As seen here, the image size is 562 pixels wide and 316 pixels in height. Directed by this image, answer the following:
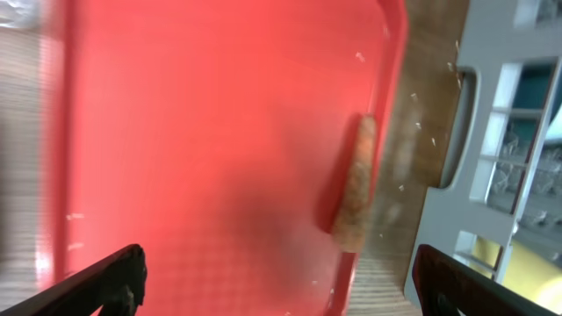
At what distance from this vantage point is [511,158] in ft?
0.967

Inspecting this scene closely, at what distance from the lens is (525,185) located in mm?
275

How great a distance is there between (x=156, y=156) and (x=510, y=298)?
244 mm

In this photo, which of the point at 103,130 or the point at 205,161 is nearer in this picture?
the point at 103,130

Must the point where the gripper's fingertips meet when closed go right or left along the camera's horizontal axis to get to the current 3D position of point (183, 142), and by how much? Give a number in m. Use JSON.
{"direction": "left", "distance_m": 0.086}

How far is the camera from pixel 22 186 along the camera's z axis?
0.714 ft

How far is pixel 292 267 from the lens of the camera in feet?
1.048

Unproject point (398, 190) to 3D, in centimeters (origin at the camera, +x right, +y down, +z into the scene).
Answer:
(14.5, 4.0, 35.4)

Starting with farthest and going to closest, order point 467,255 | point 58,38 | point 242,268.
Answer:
point 467,255 > point 242,268 > point 58,38

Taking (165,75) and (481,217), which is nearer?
(165,75)

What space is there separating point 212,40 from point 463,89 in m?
0.308

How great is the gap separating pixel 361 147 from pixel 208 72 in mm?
168

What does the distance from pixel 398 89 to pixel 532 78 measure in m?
0.125

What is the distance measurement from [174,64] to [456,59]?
0.324m

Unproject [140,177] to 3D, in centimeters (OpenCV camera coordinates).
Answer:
(-12.1, 1.6, 24.4)

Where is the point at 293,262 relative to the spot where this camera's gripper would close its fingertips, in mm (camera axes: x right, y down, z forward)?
(14, 81, 223)

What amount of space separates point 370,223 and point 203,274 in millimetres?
201

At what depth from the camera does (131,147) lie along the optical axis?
23.7 centimetres

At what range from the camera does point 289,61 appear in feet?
0.884

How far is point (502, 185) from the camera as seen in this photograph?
0.994 feet

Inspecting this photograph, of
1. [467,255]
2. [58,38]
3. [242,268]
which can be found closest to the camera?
[58,38]

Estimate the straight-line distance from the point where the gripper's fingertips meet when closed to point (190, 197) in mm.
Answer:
187

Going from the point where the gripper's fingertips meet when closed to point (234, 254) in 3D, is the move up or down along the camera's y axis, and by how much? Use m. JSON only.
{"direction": "down", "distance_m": 0.064}

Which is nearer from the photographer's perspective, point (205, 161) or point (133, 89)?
point (133, 89)

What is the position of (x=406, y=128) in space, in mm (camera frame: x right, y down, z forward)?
(148, -36, 338)

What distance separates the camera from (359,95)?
304 millimetres

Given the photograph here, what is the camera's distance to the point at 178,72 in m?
0.238
